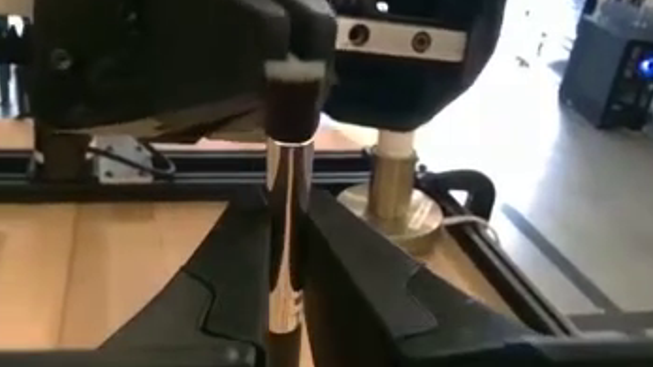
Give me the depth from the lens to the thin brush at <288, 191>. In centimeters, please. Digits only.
9.8
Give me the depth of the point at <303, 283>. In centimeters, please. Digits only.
10.0
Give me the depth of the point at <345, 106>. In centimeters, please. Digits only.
18.9
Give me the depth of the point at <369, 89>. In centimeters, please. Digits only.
19.1
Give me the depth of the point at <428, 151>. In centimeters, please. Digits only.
277.3
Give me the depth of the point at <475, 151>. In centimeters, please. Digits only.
284.8
